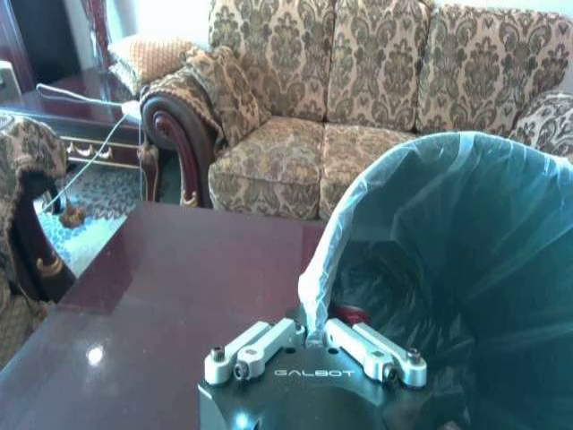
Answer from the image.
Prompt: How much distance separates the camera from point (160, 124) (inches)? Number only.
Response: 52.6

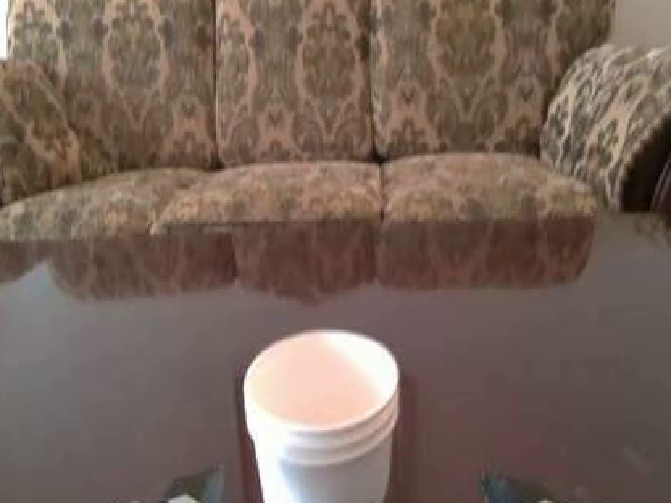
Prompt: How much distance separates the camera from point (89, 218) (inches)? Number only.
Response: 50.9

